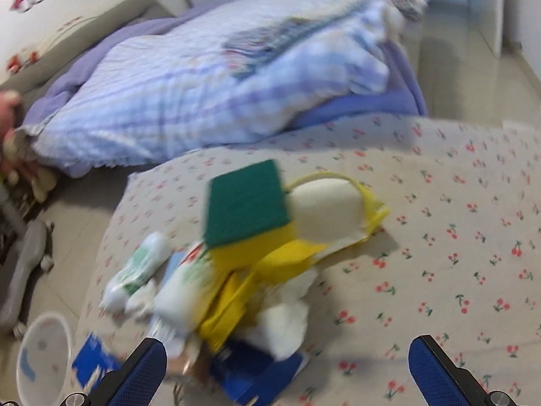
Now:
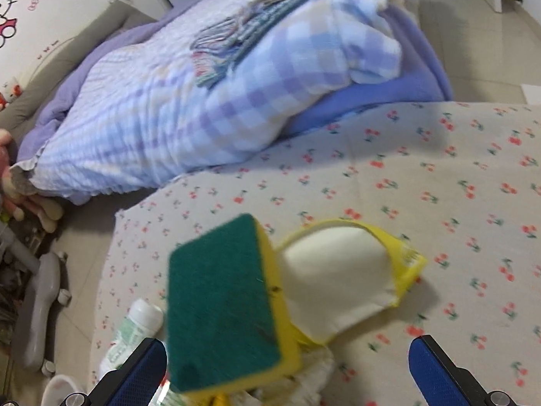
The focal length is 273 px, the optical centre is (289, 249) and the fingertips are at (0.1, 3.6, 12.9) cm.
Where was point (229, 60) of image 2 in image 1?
[259, 60]
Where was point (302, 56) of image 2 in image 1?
[316, 66]
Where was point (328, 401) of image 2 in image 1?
[309, 309]
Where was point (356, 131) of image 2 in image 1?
[347, 130]
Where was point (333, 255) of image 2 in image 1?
[326, 194]
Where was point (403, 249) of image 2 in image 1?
[374, 199]
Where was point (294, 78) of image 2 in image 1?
[308, 82]
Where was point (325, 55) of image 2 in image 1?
[333, 68]
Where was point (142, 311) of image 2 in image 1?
[156, 240]
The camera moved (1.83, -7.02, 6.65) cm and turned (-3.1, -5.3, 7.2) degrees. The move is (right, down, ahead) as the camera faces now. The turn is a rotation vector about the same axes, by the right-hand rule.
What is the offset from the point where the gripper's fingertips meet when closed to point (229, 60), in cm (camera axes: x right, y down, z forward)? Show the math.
Match in image 1: (259, 60)
Lens distortion: large, but it mostly cancels out here
Without the rotation = (259, 60) rotated by (3.1, 5.3, -7.2) degrees = (259, 43)
Disparity in x = 259 - 229 = 30 px
Pixels from centre = 259 - 289 = -30 px
Depth = (focal length × move right - pixels from centre × move ahead) / disparity = (273 × 1.83 - (-30) × 6.65) / 30 = (499.59 - (-199.5)) / 30 = 699.09 / 30 = 23.3 cm
Right of the camera ≈ -6.3 cm
Down from the camera ≈ -19.9 cm
Offset = (right, down, depth) - fingertips = (-6.3, -19.9, 23.3) - (0.1, 3.6, 12.9) = (-6.4, -23.5, 10.4) cm
Between the fingers? no
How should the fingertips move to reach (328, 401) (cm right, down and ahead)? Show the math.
Match in image 1: (309, 309)
Lens distortion: too large to triangulate
Depth ≈ 16.9 cm
Right of the camera ≈ 2.7 cm
Down from the camera ≈ 10.7 cm
Offset = (right, down, depth) - fingertips = (2.7, 10.7, 16.9) - (0.1, 3.6, 12.9) = (2.6, 7.1, 4.0) cm
Between the fingers? no
